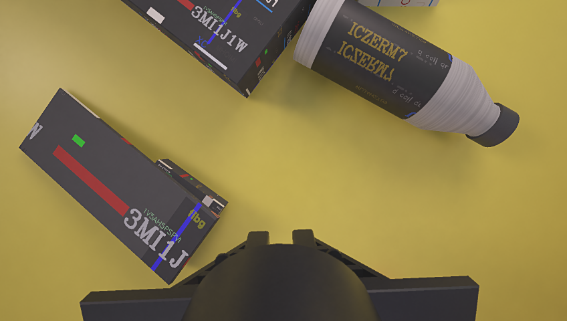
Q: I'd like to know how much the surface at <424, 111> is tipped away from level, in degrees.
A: 53
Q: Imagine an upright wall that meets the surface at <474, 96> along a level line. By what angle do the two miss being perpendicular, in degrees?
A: 22
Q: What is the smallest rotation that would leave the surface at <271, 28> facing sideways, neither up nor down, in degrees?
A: 90
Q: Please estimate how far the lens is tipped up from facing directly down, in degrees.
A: 3
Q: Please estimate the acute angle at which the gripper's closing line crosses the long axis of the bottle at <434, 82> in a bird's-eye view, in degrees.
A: 31
